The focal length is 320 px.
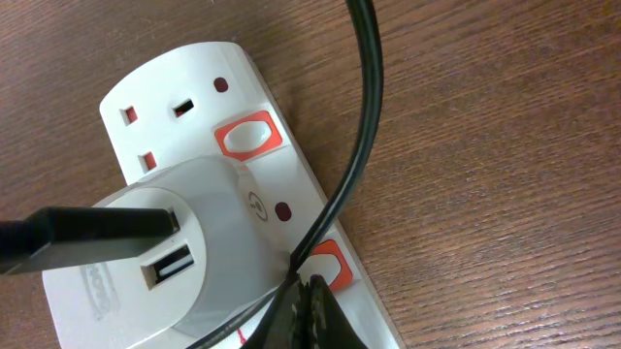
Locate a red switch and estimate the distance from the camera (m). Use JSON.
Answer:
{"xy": [329, 262], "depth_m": 0.111}

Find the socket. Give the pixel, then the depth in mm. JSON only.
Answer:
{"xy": [185, 88], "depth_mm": 129}

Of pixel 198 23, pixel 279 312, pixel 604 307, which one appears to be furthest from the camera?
pixel 198 23

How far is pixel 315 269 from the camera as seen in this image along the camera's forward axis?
0.110 meters

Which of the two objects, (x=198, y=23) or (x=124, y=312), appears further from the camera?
(x=198, y=23)

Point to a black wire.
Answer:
[364, 108]

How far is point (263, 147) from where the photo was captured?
12.2 cm

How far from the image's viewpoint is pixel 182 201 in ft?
0.271

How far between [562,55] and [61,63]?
0.824ft

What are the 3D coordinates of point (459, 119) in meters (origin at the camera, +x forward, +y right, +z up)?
(0.127, 0.061, 0.022)

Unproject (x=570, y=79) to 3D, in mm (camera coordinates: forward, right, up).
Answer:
(120, 101, 36)

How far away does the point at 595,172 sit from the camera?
114 mm

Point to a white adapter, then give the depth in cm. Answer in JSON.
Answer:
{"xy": [185, 256], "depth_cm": 8.2}

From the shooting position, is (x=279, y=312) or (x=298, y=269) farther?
(x=298, y=269)

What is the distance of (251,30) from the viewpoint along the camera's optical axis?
6.09 inches

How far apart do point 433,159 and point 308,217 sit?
5.6 cm

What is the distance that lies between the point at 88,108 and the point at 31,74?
51 mm

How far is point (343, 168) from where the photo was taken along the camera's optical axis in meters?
0.135

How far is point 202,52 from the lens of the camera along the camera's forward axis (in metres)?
0.132

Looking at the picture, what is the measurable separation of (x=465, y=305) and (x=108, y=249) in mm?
118

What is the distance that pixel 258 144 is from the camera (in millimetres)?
122
